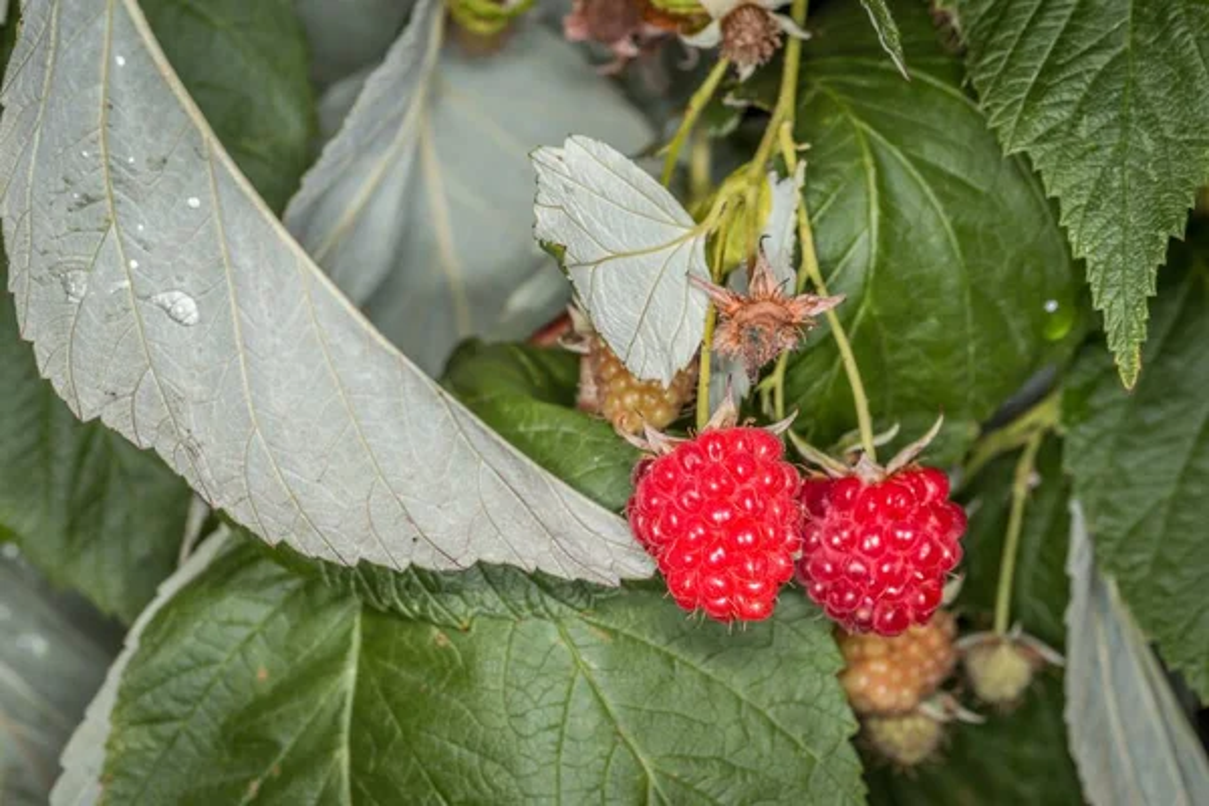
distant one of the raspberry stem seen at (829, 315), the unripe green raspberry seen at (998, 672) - the unripe green raspberry
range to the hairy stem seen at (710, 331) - 234 mm
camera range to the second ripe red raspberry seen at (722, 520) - 224 mm
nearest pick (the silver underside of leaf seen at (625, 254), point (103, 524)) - the silver underside of leaf seen at (625, 254)
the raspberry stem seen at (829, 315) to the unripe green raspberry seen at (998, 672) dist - 67 mm
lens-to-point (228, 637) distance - 265 mm
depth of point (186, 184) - 230 mm
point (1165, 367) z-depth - 281 mm
